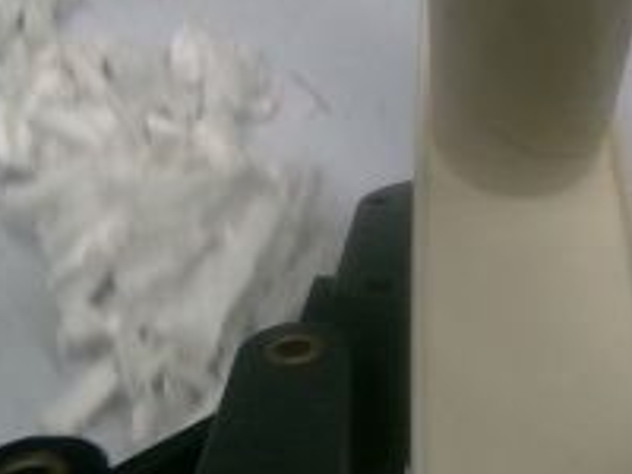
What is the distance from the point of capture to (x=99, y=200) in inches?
8.67

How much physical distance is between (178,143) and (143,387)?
8.0 cm

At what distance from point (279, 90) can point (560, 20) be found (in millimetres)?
179

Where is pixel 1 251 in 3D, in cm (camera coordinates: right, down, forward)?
(-8.7, 0.4, 21.4)

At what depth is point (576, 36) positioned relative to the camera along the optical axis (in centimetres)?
7.2

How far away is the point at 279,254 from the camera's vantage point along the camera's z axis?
208mm

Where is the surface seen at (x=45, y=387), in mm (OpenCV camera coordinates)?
(-67, 38, 191)

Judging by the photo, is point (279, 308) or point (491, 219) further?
point (279, 308)

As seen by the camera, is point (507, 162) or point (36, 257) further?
point (36, 257)

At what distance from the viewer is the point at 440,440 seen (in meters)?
0.071

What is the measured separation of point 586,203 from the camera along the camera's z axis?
84mm

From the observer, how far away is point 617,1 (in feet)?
0.225

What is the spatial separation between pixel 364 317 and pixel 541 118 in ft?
0.107

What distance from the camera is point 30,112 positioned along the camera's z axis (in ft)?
0.783

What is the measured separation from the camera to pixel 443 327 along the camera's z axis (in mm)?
78

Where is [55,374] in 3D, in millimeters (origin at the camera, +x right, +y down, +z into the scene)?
(-65, 35, 193)

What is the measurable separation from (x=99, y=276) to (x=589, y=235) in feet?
0.513

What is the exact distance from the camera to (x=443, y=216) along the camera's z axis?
86mm

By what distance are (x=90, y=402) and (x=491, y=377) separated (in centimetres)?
13.9

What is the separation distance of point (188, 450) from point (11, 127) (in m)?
0.190

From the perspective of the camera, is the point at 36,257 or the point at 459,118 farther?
the point at 36,257
